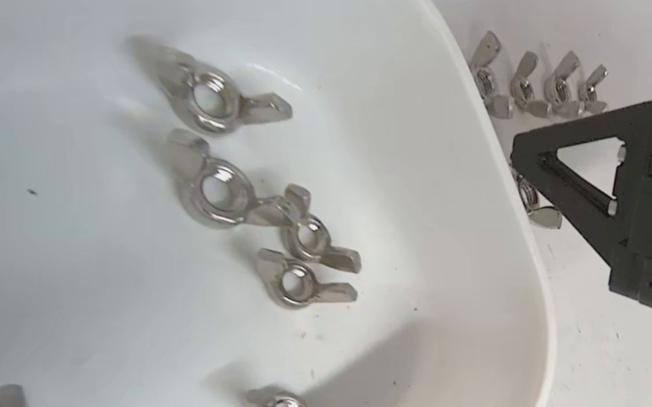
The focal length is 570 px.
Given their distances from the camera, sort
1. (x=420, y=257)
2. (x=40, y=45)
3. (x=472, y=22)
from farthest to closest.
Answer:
(x=472, y=22) → (x=420, y=257) → (x=40, y=45)

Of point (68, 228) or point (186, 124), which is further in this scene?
point (186, 124)

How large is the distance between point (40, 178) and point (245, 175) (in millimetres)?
50

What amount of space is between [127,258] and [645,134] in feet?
0.574

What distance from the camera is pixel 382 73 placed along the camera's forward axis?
21.3 centimetres

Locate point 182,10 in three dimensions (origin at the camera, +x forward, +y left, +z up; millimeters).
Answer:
(190, 34, 47)

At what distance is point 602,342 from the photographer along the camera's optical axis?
313 mm

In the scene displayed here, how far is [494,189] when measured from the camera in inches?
7.85

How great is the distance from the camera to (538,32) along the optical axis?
13.27 inches

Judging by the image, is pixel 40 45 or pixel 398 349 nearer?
pixel 40 45

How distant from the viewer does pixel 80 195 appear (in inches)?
7.43

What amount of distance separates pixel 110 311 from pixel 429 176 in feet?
0.348

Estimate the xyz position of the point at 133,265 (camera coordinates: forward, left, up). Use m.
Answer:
(0.190, 0.050, -0.018)

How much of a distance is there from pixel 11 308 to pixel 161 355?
34 mm

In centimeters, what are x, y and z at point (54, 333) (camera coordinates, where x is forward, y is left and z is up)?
(17.7, 6.5, -3.3)

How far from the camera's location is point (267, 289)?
0.680ft

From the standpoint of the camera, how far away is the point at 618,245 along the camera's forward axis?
7.90 inches

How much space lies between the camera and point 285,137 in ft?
0.736

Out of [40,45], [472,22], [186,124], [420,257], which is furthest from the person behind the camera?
[472,22]

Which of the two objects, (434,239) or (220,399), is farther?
(434,239)

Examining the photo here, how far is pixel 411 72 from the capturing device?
20.5cm

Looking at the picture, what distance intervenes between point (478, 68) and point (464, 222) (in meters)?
0.111

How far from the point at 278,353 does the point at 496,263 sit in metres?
0.082
